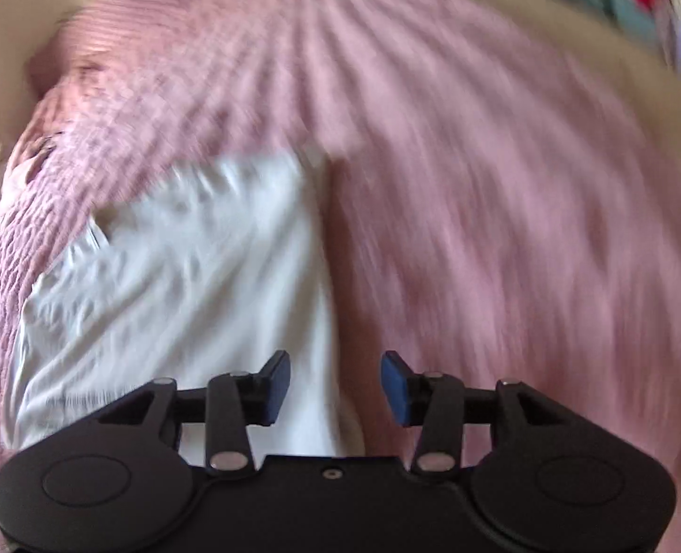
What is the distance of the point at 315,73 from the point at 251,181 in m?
0.22

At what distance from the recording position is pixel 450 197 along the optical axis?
9.37 inches

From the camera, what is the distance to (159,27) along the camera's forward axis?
1184 mm

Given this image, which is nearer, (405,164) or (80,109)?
(405,164)

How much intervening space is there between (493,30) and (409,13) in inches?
6.54

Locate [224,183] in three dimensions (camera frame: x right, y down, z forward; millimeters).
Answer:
(-124, -100, 356)

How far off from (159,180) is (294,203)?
247 millimetres

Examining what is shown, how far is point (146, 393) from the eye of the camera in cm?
7.9

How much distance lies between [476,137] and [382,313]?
17.0cm

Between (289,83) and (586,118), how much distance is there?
0.39m

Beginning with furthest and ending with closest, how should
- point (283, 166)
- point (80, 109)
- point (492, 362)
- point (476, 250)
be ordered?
point (80, 109) → point (283, 166) → point (476, 250) → point (492, 362)

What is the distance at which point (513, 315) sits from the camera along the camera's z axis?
0.591 feet

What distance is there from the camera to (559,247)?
0.610ft

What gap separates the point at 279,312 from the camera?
0.770ft

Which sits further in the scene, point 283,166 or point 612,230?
point 283,166

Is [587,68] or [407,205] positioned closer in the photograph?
[407,205]

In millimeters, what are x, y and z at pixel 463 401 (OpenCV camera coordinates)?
(31, 31, 80)

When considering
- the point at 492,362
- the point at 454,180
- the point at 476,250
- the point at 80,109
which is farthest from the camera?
the point at 80,109

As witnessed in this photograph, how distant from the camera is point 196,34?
105.8 centimetres

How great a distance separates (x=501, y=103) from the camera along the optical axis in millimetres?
277

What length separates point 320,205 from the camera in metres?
0.29

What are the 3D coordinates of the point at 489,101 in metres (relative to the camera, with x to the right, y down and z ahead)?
(0.142, -0.165, 0.284)

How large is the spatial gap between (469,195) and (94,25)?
2.21 meters
